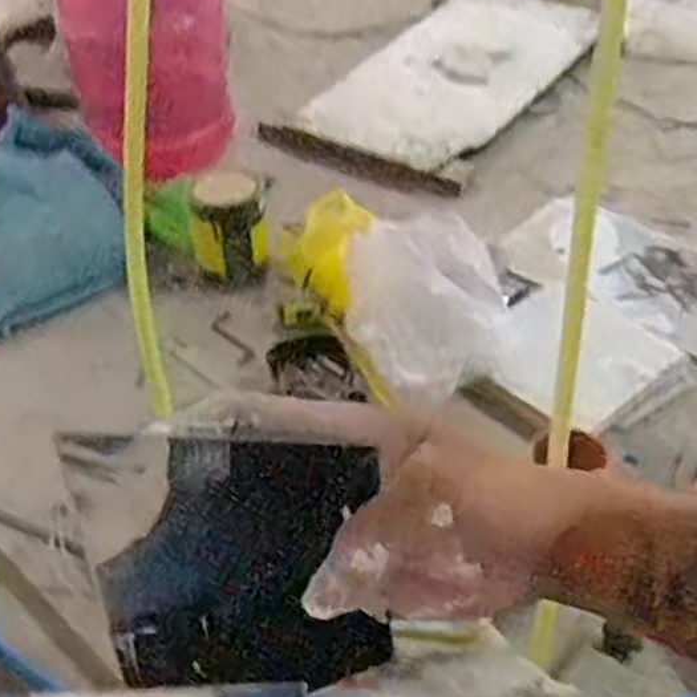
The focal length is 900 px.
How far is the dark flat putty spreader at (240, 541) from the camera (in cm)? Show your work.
Edges: (54, 439), (426, 437)
Real size: about 12.4 cm
Apparent size = sqrt((426 - 54)^2 + (439 - 437)^2) = 372 px
Distance = focal length * real size / apparent size = 900 * 12.4 / 372 = 30.0 cm
